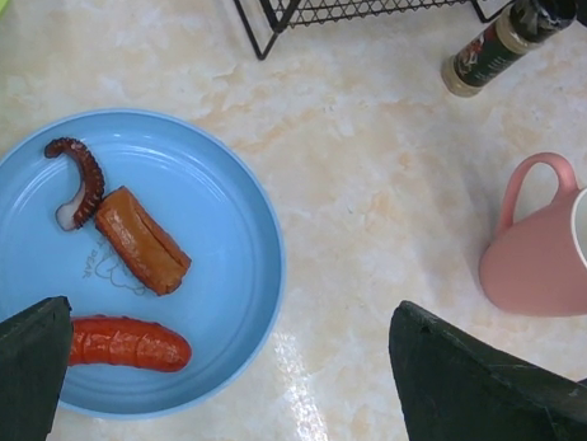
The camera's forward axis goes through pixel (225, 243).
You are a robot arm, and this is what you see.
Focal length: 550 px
[request] Work out the vector from the gripper's fingertips to the spice bottle, giving x, y, z in mm along the camera axes x right, y down, z forward.
[reply] (227, -185, 243)
[request] how far away is the red sausage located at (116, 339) from the gripper's fingertips in x, y and z? use mm and camera axes x right, y down, z forward, measuring from the fingertips.
[reply] (-64, 37, 171)
[request] If the gripper had to move its fingertip point to the pink mug, what x, y, z displacement in mm along the camera axes (x right, y down, z forward) would that be?
[reply] (219, -10, 185)
